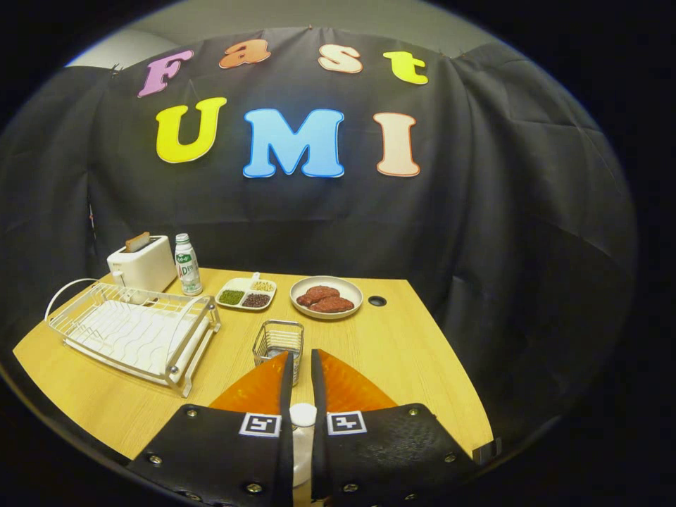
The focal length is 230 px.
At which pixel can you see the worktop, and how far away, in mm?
(412, 352), 437 mm

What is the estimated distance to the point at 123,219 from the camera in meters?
0.65

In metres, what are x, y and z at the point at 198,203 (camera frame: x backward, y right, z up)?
(-0.711, -0.496, 0.216)

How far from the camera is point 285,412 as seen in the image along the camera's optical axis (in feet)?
0.23

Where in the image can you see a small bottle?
[188,265]

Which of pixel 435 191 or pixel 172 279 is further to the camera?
pixel 435 191

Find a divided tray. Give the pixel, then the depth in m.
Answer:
(246, 293), 0.594 m

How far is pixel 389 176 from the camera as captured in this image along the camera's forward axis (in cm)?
78.1

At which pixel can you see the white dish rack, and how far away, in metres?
(134, 334), 0.334 metres

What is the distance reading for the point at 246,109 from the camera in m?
0.62

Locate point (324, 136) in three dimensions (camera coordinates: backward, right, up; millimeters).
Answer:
(-702, -30, 465)

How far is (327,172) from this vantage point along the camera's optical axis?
75.0 cm

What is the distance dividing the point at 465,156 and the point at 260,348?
0.96m

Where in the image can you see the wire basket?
(279, 341)

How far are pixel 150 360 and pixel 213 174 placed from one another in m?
0.70

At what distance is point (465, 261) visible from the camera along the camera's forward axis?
79.8cm

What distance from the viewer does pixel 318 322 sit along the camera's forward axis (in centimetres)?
52.6

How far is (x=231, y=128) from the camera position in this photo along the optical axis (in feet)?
2.09

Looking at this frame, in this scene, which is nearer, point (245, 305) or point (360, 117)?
point (245, 305)

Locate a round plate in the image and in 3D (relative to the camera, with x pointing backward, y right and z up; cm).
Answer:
(327, 297), at (-61.4, -2.8, -13.6)

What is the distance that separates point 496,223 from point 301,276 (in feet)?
2.41

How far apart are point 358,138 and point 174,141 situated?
69.0 cm
